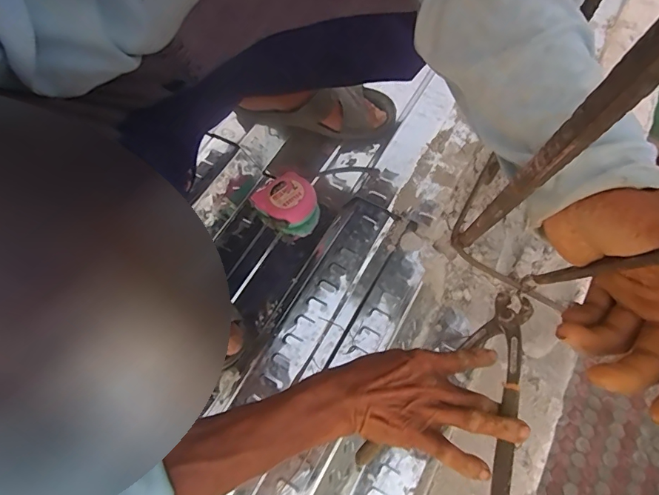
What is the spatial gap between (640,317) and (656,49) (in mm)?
198

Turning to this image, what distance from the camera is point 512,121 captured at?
0.869 ft

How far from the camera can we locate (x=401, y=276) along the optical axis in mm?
561

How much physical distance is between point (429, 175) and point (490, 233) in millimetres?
119

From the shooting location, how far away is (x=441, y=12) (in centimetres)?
28.3

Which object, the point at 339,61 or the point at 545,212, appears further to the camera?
the point at 339,61

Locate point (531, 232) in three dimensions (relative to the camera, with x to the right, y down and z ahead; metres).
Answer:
(0.284, -0.022, 0.596)

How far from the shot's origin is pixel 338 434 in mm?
379

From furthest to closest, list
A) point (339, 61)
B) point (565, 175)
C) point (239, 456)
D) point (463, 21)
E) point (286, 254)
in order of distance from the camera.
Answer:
point (286, 254) → point (339, 61) → point (239, 456) → point (463, 21) → point (565, 175)

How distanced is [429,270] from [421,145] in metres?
0.196

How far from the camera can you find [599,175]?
0.222 meters

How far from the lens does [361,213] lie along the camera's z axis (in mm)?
597

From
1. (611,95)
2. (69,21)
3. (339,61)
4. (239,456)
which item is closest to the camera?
(611,95)

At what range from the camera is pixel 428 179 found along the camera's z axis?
0.607 m

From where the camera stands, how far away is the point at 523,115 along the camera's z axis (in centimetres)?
25.8

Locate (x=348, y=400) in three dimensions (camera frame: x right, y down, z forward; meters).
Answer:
(0.017, 0.132, 0.381)

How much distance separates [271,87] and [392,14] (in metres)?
0.146

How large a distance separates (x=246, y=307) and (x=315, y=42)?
348 millimetres

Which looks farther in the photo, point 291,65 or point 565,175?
point 291,65

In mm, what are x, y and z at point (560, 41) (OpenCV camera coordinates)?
(134, -119, 241)

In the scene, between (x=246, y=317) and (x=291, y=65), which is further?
(x=246, y=317)

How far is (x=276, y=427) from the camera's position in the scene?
1.190 ft

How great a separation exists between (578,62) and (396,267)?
0.359 m
